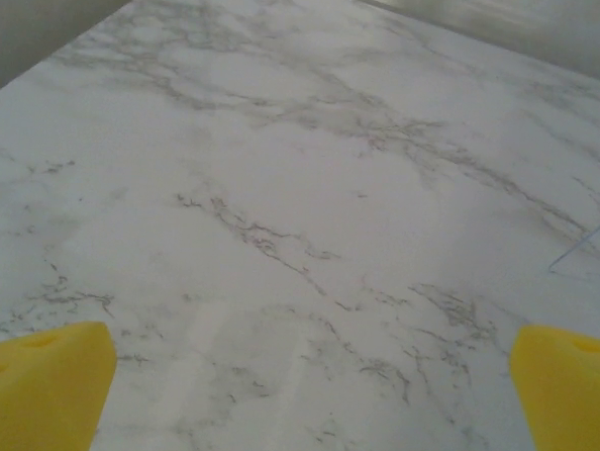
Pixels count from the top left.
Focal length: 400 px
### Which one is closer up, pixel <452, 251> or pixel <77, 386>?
pixel <77, 386>

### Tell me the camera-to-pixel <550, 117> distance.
344 millimeters

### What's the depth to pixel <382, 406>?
175 millimeters

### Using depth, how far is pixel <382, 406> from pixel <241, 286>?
86 millimeters

